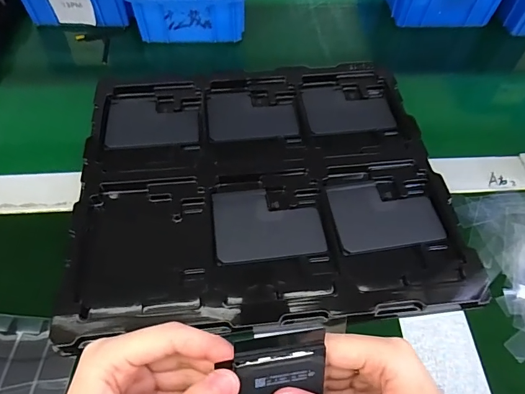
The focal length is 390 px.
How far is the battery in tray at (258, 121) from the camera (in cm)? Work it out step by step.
Edge pixels: (207, 119), (295, 114)
Real size ~ 9.1 cm
Size in the image = sqrt((295 - 207)**2 + (119 - 114)**2) = 88 px
Distance from the camera = focal length * real size / size in the image = 390 * 9.1 / 88 = 40.3 cm
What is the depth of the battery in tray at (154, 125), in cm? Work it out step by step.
Edge pixels: (106, 124), (197, 120)
Real size ~ 9.3 cm
Size in the image = sqrt((197 - 106)**2 + (124 - 120)**2) = 91 px
Distance from the camera = focal length * real size / size in the image = 390 * 9.3 / 91 = 39.9 cm
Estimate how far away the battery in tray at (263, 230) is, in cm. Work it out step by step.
Edge pixels: (214, 231), (321, 220)
Real size ~ 9.2 cm
Size in the image = sqrt((321 - 214)**2 + (231 - 220)**2) = 108 px
Distance from the camera = focal length * real size / size in the image = 390 * 9.2 / 108 = 33.2 cm
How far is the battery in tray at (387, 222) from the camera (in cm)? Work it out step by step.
Edge pixels: (334, 222), (433, 206)
Real size ~ 8.7 cm
Size in the image = sqrt((433 - 334)**2 + (222 - 206)**2) = 100 px
Distance from the camera = focal length * real size / size in the image = 390 * 8.7 / 100 = 33.9 cm
